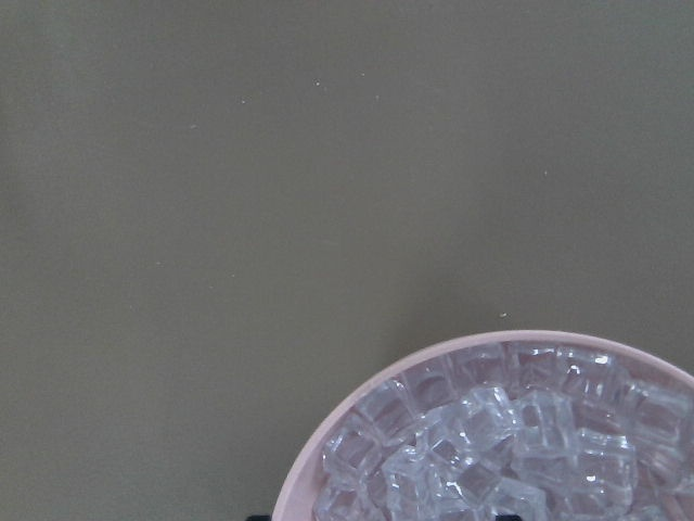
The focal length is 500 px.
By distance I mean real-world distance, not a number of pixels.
Measured point to point, point (35, 279) and point (400, 302) are 21.5 cm apart.
Between point (530, 447) and point (607, 164), the greater distance from the camera belongs to point (607, 164).
The estimated depth of point (110, 286) from the camera is 29.5 cm.
The picture puts point (174, 360) at a depth of 29.3 cm.
The distance between the lens and point (400, 302) is 28.3 cm.
